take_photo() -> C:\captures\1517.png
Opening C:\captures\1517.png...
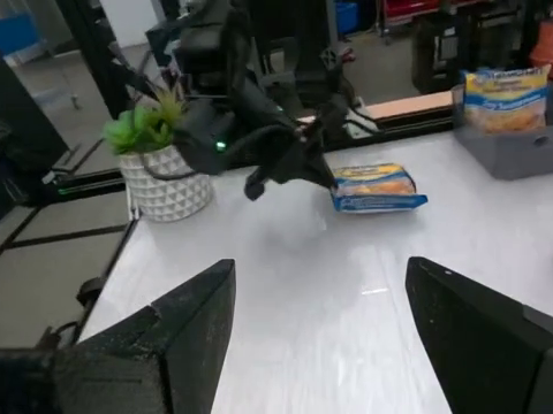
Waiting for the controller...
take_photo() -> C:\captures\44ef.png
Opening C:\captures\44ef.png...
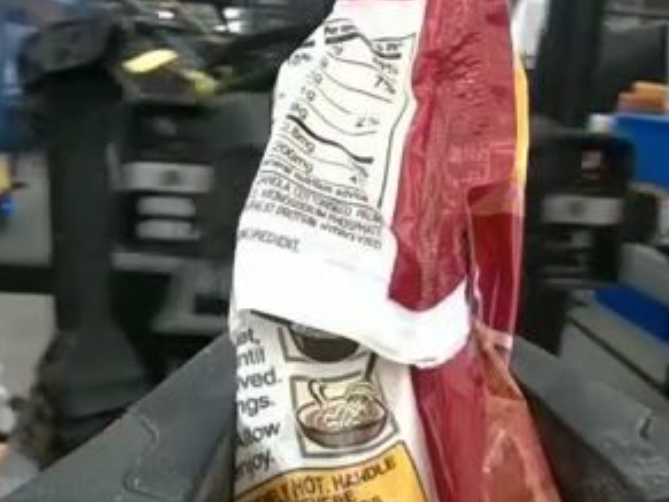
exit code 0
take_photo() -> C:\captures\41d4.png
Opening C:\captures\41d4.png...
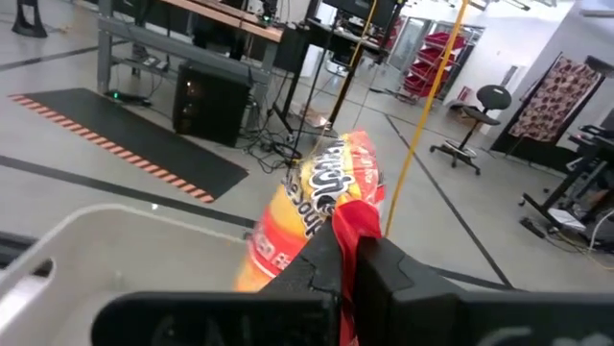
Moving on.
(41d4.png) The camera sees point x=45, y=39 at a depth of 270.7cm.
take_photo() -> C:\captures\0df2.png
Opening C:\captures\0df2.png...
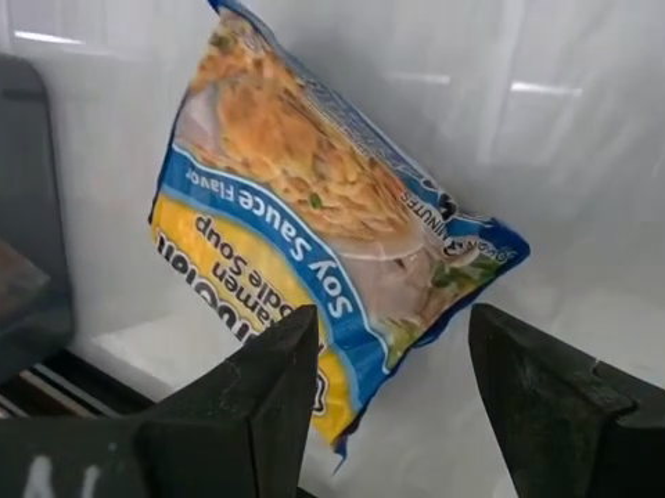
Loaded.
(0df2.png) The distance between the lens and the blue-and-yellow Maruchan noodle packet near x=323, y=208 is 13.6cm.
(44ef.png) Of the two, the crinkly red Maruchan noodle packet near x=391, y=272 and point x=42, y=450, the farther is point x=42, y=450.
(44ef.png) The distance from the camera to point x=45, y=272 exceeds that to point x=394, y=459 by 83.4cm.
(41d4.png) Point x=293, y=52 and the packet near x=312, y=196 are 282.6cm apart.
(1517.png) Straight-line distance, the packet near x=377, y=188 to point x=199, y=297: 45.6cm.
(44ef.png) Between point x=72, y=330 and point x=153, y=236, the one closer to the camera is point x=153, y=236.
